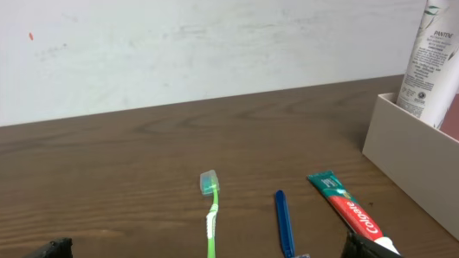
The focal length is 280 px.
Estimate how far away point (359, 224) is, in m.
0.281
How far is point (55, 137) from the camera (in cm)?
53.4
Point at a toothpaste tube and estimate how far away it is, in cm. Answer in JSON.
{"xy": [324, 180], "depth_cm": 35.1}
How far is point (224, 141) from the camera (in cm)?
47.0
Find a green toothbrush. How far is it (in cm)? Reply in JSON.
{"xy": [209, 177], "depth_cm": 37.3}
